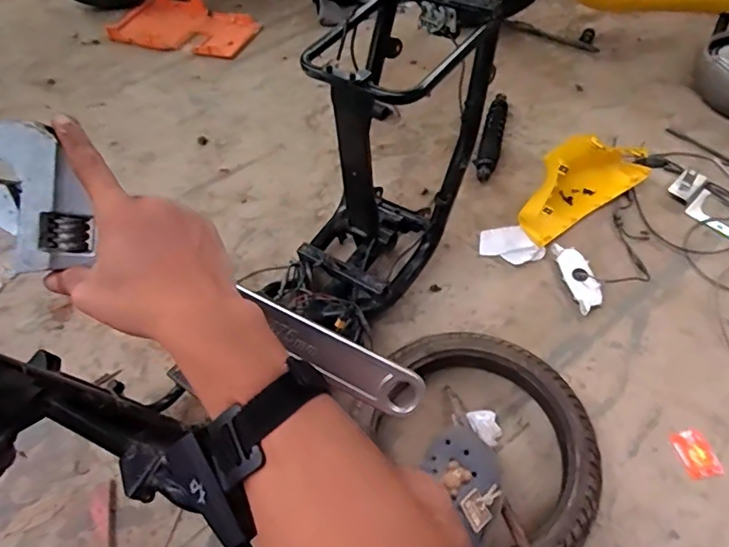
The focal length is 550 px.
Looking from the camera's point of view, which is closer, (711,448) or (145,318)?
(145,318)

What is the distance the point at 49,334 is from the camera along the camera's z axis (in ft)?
3.247

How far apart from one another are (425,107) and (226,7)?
2.241ft

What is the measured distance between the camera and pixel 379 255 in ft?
3.379

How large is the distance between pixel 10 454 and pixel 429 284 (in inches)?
26.90

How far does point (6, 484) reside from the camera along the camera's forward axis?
85.6 centimetres

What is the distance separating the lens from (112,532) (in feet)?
2.664

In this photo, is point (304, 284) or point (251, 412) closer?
point (251, 412)

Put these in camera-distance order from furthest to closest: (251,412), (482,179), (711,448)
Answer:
(482,179) > (711,448) > (251,412)

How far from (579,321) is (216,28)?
123.5 cm

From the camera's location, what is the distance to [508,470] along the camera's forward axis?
83.9 cm

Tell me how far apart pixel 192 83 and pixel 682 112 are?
3.887 feet

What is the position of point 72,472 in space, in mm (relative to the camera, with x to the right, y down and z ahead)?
(-439, 299, 858)

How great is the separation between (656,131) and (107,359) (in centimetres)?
125.3

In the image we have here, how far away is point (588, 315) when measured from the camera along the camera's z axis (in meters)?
0.970

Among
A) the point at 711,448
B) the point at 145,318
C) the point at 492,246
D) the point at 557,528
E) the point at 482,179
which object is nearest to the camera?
the point at 145,318

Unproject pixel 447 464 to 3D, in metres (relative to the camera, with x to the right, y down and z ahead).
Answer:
(0.111, 0.252, 0.734)

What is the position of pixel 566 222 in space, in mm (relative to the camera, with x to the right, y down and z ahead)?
(404, -102, 1077)

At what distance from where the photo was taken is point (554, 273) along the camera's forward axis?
102.0 cm

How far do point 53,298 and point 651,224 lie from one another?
1.148m

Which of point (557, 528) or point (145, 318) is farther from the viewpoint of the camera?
point (557, 528)

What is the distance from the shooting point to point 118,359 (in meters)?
0.953

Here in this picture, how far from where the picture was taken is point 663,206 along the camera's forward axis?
109.8 cm
